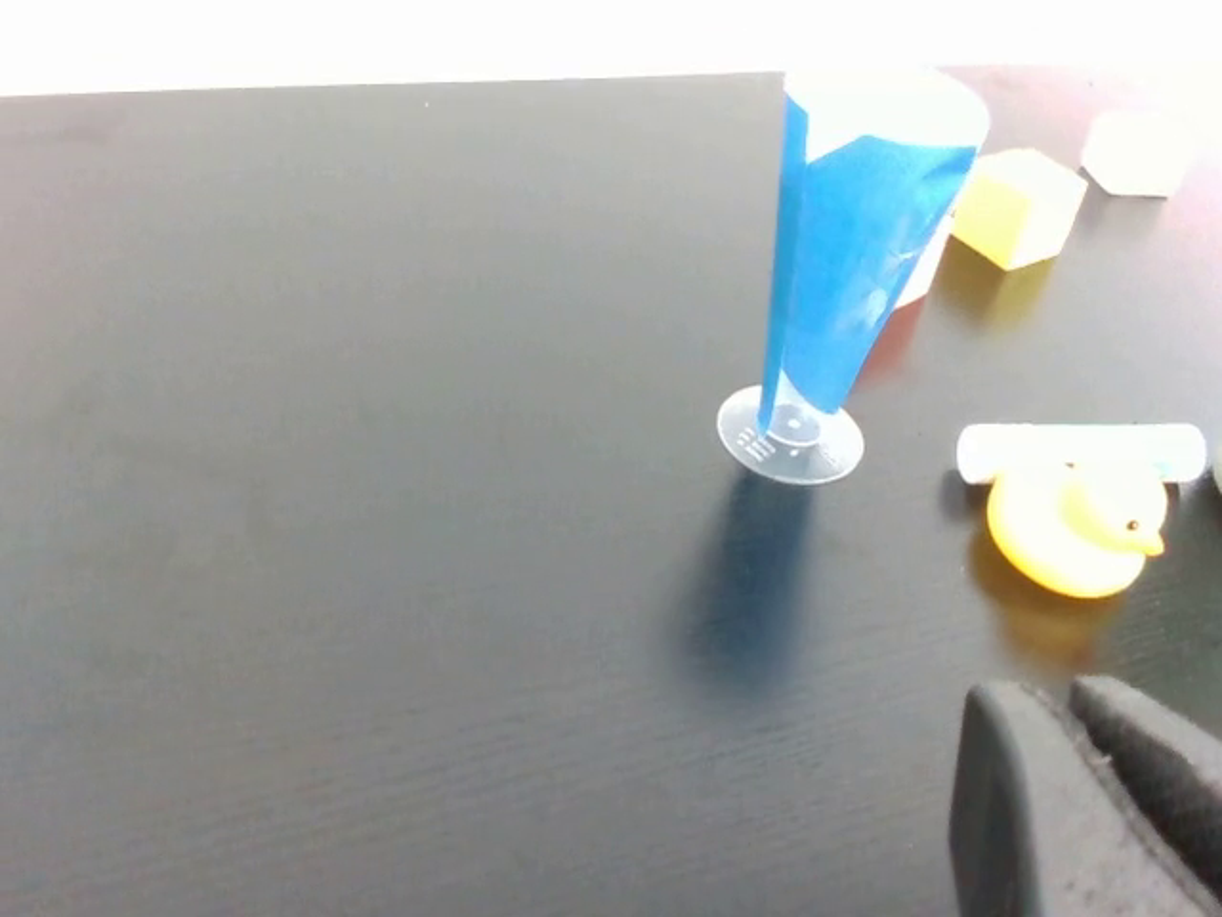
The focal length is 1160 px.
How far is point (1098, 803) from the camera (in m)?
0.088
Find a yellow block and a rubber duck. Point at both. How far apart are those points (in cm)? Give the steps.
Yellow block: at (1016, 211), depth ≈ 49.7 cm
Rubber duck: at (1075, 526), depth ≈ 35.3 cm
Gap across the image ≈ 13.1 cm
Depth gap = 49.7 - 35.3 = 14.4 cm
Distance = √(gap across the image² + depth gap²) = √(13.1² + 14.4²) = 19.5 cm
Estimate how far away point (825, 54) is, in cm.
68.1
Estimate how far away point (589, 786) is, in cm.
28.9
